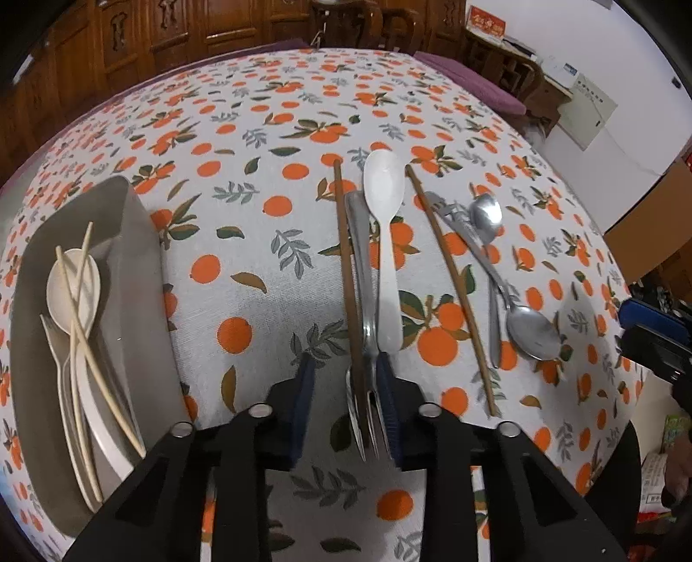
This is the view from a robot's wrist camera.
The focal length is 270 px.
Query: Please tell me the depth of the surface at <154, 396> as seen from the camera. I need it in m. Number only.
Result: 0.089
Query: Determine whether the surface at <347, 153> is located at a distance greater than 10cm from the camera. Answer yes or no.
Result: yes
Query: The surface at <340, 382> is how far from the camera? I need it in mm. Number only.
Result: 137
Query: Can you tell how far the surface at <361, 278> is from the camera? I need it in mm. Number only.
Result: 164
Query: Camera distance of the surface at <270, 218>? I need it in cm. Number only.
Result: 17.5
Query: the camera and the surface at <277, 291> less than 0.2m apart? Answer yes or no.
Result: yes
